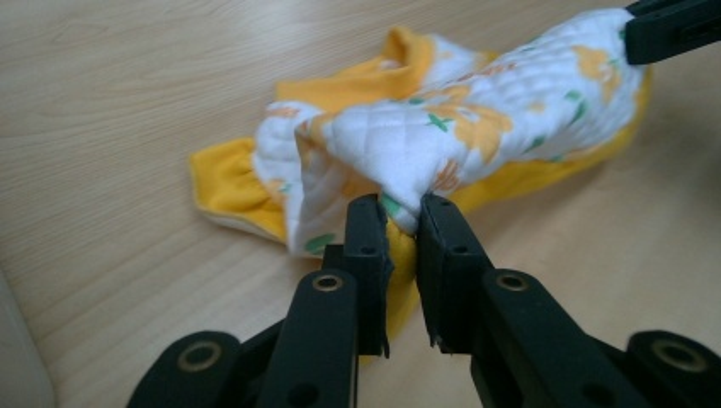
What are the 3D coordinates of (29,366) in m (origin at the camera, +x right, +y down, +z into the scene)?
(-0.121, 0.059, 0.135)

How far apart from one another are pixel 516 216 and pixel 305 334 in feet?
0.624

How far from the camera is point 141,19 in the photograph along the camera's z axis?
0.796ft

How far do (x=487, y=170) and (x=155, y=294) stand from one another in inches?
5.85

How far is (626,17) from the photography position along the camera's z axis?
181 mm

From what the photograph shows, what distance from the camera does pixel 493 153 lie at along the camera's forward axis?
0.389 ft

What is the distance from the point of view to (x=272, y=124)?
7.67 inches

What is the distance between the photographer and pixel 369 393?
16.0cm

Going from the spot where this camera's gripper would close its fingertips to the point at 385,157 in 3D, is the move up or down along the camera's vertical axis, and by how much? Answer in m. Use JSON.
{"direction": "up", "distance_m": 0.020}

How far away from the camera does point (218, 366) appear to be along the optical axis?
0.182ft

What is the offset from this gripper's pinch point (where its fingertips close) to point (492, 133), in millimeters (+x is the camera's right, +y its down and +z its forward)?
(32, -30, 4)

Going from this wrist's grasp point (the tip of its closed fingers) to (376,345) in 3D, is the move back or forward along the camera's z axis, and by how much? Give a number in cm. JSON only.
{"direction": "back", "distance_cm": 3.5}

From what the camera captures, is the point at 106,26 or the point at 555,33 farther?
the point at 106,26

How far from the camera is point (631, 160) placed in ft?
0.859

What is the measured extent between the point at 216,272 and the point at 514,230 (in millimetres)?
163

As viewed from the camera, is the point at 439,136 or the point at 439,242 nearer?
the point at 439,242

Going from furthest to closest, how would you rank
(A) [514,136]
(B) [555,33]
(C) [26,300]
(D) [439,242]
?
(B) [555,33]
(C) [26,300]
(A) [514,136]
(D) [439,242]

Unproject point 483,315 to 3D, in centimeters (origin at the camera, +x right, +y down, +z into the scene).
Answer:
(2.3, 2.1, 7.0)

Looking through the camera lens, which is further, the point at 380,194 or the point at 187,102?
the point at 187,102

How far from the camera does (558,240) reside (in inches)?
8.53

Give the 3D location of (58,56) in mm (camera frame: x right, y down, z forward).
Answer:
(-178, -87, 216)

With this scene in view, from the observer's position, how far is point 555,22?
0.333m

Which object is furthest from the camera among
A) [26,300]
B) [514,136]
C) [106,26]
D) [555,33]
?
[106,26]

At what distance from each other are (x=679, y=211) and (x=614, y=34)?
142 mm

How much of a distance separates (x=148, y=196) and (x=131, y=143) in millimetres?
35

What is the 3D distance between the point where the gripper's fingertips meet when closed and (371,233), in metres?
0.030

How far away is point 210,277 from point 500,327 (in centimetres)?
14.4
